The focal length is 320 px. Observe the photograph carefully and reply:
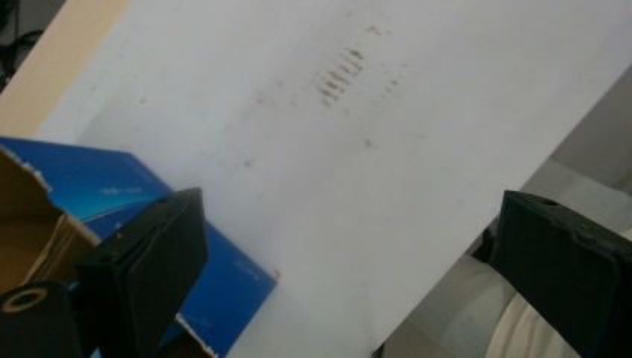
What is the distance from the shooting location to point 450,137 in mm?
364

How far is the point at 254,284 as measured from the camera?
1.138ft

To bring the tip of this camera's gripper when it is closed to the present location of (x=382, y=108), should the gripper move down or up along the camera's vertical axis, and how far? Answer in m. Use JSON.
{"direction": "up", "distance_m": 0.089}

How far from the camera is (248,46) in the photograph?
1.262 feet

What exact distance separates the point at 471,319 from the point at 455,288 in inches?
1.86

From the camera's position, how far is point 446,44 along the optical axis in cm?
36.1

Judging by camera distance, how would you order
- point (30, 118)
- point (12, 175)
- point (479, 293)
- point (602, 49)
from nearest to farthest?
point (12, 175), point (602, 49), point (30, 118), point (479, 293)

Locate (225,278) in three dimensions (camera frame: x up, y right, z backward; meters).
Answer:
(-0.098, -0.090, -0.320)

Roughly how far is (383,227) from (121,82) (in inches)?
14.49

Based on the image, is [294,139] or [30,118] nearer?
[294,139]

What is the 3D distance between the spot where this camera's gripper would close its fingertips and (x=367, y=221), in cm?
26.9

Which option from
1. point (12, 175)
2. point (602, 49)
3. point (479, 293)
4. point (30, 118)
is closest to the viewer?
point (12, 175)

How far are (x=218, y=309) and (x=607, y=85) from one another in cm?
45.5

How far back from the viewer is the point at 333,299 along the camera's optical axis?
14.97 inches

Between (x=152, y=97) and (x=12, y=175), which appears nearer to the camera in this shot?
(x=12, y=175)

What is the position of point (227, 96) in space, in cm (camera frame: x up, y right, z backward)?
(10.0, -10.7, -38.9)

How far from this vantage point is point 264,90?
1.259 feet

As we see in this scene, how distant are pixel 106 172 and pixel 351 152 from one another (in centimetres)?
25.5

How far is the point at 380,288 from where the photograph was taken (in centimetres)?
37.5

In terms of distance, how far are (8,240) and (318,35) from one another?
373 millimetres

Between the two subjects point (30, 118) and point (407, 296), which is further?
point (30, 118)

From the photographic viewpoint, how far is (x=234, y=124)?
388 mm

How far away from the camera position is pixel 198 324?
244mm

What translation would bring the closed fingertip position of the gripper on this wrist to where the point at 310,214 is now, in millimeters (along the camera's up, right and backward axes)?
(-33, -16, -268)

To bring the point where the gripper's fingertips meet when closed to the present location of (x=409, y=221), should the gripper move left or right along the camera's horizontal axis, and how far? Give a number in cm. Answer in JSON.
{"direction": "right", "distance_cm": 9.7}

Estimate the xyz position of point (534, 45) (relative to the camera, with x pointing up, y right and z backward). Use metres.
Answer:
(0.147, 0.239, -0.352)

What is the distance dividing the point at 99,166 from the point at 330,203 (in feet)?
0.793
